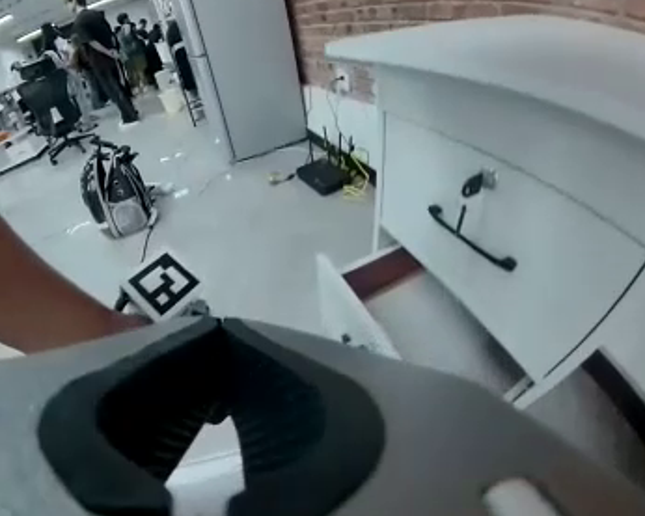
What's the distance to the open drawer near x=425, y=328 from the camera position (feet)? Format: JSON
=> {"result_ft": 1.7}
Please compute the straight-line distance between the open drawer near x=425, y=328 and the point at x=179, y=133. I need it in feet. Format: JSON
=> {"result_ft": 8.1}
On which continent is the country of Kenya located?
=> Africa
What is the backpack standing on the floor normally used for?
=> It is normally used for carrying personal belongings on one's back.
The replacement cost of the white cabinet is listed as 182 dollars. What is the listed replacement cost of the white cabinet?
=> The listed replacement cost is 182 dollars.
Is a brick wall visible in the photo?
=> Yes, a brick wall is visible in the photo.
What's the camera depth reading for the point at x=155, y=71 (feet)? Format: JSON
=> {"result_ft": 11.1}
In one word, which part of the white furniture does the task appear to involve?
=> Drawer
